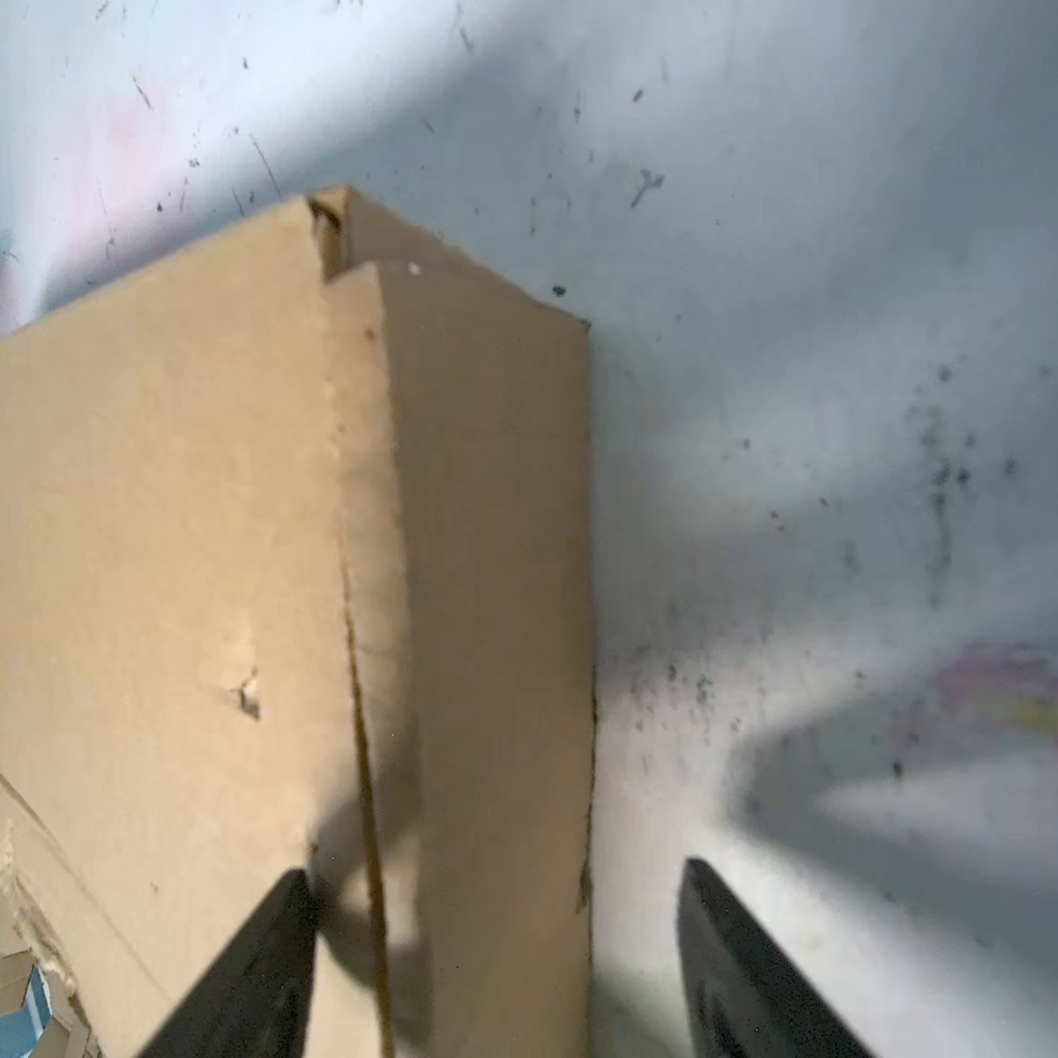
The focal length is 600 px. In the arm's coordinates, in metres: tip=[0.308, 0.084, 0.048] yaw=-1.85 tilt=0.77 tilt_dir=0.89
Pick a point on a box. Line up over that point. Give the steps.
Box: at (254, 472)
Where the gripper would land: (482, 895)
Gap right in the picture: about -0.026 m
Gap up in the picture: about 0.061 m
Picture right, in the arm's axes = (cos(yaw), sin(yaw)) = (cos(-1.85), sin(-1.85)) = (-0.276, -0.961)
Picture up, in the arm's axes = (-sin(yaw), cos(yaw)) = (0.961, -0.276)
Move = gap right * picture right + gap up * picture up = -0.026 * (-0.276, -0.961) + 0.061 * (0.961, -0.276) = (0.066, 0.008) m
New position = tip + move = (0.308, 0.084) + (0.066, 0.008) = (0.374, 0.092) m
Distance to move = sqrt(0.066^2 + 0.008^2) = 0.066 m
Already lined up (within 0.02 m)? 0.066 >= 0.02, so no
